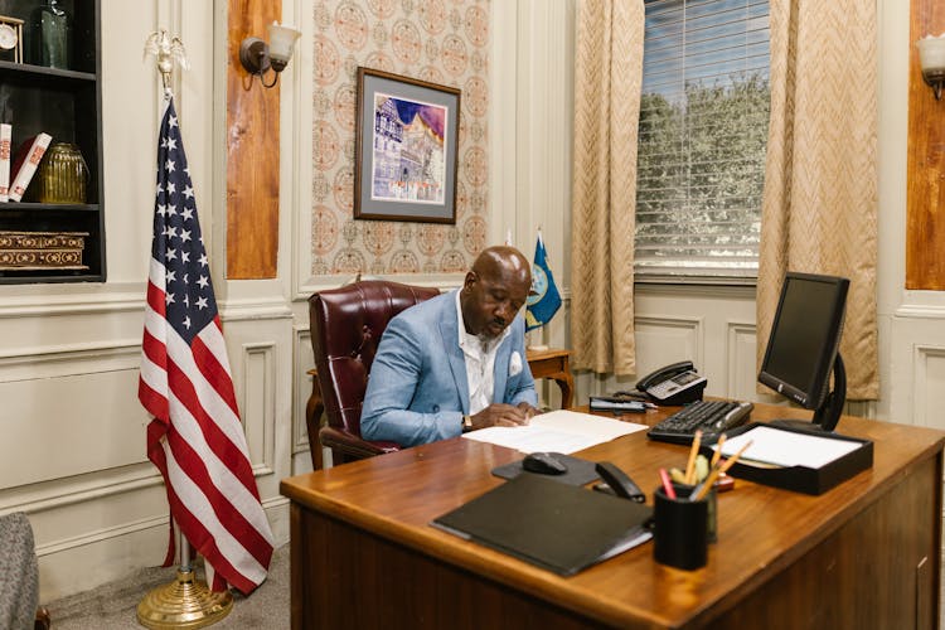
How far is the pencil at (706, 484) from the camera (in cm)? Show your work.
Edge pixels: (718, 469), (693, 501)
True size across the line of sight ≈ 5.8 cm
Apparent size = √((718 − 693)² + (501 − 469)²) = 41 px
Focal length ≈ 770 px
Distance from the camera = focal length × true size ÷ apparent size = 770 × 5.8 ÷ 41 = 108.9 cm
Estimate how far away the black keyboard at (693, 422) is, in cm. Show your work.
Edge pixels: (650, 428), (750, 417)
True size across the line of sight ≈ 24.5 cm
Apparent size = √((750 − 650)² + (428 − 417)²) = 101 px
Distance from the camera = focal length × true size ÷ apparent size = 770 × 24.5 ÷ 101 = 186.8 cm
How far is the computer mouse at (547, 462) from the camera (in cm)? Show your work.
Edge pixels: (521, 461), (567, 469)
True size across the line of sight ≈ 9.1 cm
Apparent size = √((567 − 521)² + (469 − 461)²) = 47 px
Distance from the camera = focal length × true size ÷ apparent size = 770 × 9.1 ÷ 47 = 149.1 cm
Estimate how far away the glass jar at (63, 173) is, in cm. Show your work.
Edge pixels: (62, 141), (62, 204)
True size across the line of sight ≈ 20.8 cm
Apparent size = 204 − 141 = 63 px
Distance from the camera = focal length × true size ÷ apparent size = 770 × 20.8 ÷ 63 = 254.2 cm
